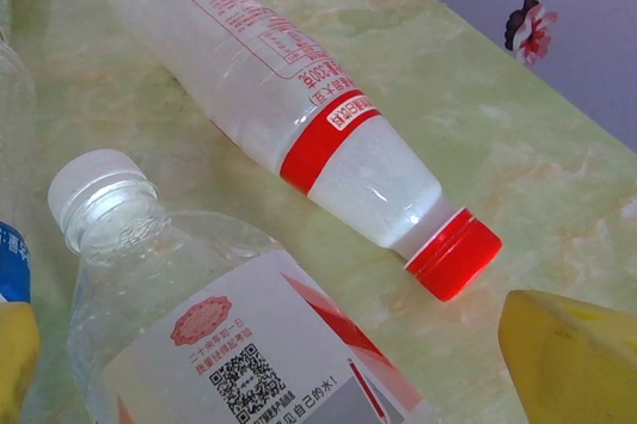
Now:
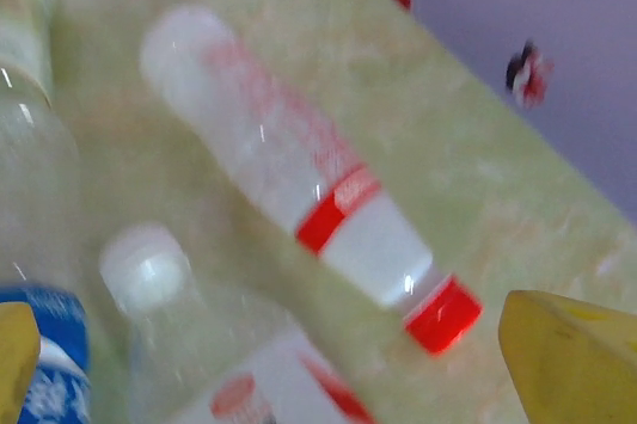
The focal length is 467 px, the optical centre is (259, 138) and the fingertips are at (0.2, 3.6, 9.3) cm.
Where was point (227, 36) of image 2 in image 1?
out of view
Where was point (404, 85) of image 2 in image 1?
[399, 34]
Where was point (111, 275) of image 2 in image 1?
[58, 201]
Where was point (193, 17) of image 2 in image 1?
out of view
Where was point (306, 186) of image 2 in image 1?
[293, 112]
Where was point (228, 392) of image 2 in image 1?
[197, 318]
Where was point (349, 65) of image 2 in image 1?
[340, 15]
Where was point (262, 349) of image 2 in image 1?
[240, 271]
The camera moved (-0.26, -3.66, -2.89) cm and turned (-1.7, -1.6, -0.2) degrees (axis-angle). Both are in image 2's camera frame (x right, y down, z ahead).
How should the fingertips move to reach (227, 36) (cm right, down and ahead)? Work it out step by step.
Same point in image 1: out of view, so can't triangulate
Depth ~ 24.5 cm
Right of the camera = (x - centre x) * depth / focal length = (227 - 259) * 24.5 / 467 = -1.7 cm
Down from the camera = (y - centre y) * depth / focal length = (36 - 138) * 24.5 / 467 = -5.4 cm
From the fingertips = (right, down, depth) - fingertips = (-1.7, -5.4, 24.5) - (0.2, 3.6, 9.3) = (-1.9, -9.0, 15.2) cm
If I closed now, would that point be between the fingertips? no
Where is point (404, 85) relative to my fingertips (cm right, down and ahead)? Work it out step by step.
Same point in image 1: (399, 34)
Lens distortion: small
With the camera's turn undone = (399, 34) rotated by (1.7, 1.6, 0.2) degrees = (415, 19)
Parallax in y = 19 - 85 = -66 px
Pixels from centre = 19 - 138 = -119 px
Depth = (focal length * move down - pixels from centre * move ahead) / parallax = (467 * (-3.66) - (-119) * (-2.89)) / (-66) = (-1709.22 - 343.91) / (-66) = -2053.13 / (-66) = 31.1 cm
Right of the camera = (x - centre x) * depth / focal length = (404 - 259) * 31.1 / 467 = 9.7 cm
Down from the camera = (y - centre y) * depth / focal length = (85 - 138) * 31.1 / 467 = -3.5 cm
From the fingertips = (right, down, depth) - fingertips = (9.7, -3.5, 31.1) - (0.2, 3.6, 9.3) = (9.5, -7.1, 21.8) cm
If I closed now, would that point be between the fingertips? no
